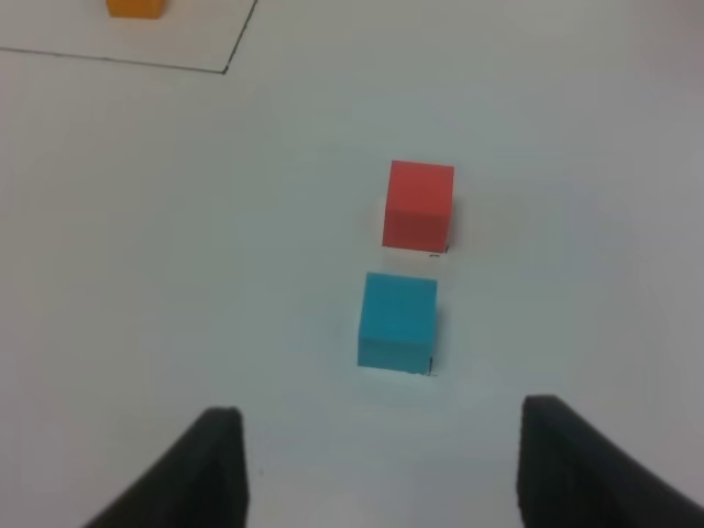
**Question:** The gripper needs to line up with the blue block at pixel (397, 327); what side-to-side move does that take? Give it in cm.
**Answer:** right: 2.8 cm

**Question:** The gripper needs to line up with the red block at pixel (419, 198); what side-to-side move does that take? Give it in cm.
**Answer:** right: 4.7 cm

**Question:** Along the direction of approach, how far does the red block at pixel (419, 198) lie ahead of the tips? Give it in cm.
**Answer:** 29.6 cm

